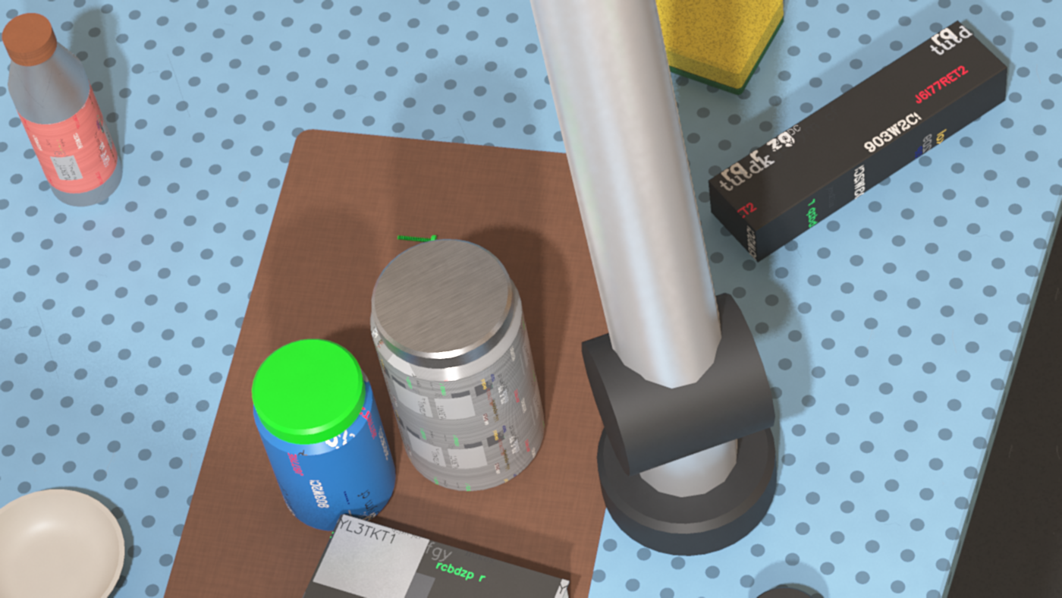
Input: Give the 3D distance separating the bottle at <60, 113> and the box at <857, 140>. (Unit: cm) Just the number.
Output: 48
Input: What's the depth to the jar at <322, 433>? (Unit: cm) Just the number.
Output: 150
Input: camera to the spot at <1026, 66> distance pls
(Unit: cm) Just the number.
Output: 172
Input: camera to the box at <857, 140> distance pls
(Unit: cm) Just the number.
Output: 166
